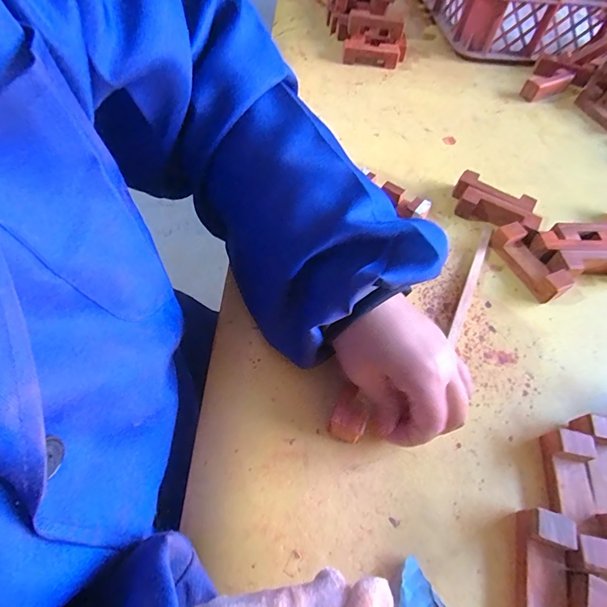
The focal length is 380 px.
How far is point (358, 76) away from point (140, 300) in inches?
18.48

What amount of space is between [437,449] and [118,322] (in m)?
0.216

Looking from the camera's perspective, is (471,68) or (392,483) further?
(471,68)

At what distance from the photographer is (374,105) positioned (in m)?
0.490

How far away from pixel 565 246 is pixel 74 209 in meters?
0.383

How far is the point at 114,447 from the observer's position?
198 mm

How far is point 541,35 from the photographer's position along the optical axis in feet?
1.796

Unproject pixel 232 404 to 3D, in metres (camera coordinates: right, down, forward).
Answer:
(-0.051, 0.073, 0.274)

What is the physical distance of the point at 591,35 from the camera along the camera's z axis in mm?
555

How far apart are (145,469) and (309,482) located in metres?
0.101

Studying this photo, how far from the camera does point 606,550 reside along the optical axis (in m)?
0.217

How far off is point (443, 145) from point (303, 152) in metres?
0.283

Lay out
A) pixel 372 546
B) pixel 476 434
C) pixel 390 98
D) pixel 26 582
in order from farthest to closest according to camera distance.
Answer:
pixel 390 98 → pixel 476 434 → pixel 372 546 → pixel 26 582

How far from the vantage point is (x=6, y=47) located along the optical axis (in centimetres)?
14.2

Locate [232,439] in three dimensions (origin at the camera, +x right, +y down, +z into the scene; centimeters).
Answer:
(-4.8, 9.2, 25.8)

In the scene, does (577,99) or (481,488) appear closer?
(481,488)

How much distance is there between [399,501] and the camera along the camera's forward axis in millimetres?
242

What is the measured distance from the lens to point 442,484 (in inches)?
9.81

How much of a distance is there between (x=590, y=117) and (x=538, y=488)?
507 mm

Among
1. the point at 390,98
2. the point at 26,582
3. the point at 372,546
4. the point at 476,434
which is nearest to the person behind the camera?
the point at 26,582

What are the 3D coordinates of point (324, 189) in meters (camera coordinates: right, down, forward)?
(0.013, -0.069, 0.232)

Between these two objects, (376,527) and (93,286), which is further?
(376,527)

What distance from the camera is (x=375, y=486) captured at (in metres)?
0.246
